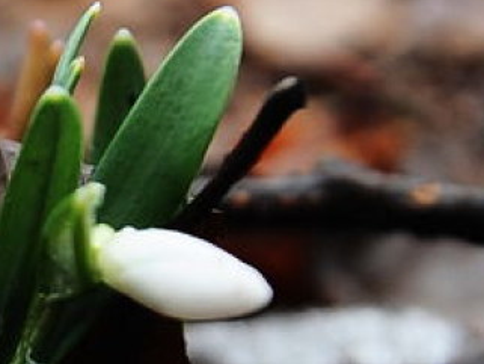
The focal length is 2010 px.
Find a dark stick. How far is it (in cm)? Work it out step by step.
Location: (246, 150)
Opposite edges: (181, 228), (302, 82)
Span in the image = √((302 - 181)² + (228 - 82)²) = 190 px
True span ≈ 1.9 cm
Depth = focal length × true span / span in the image = 2010 × 1.9 / 190 = 20.1 cm
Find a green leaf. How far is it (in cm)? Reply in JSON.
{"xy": [15, 251], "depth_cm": 20.6}
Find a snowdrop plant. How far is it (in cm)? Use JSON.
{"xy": [23, 263], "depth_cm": 20.7}
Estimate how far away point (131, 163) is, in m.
0.206
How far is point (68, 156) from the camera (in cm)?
20.0
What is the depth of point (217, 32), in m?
0.206
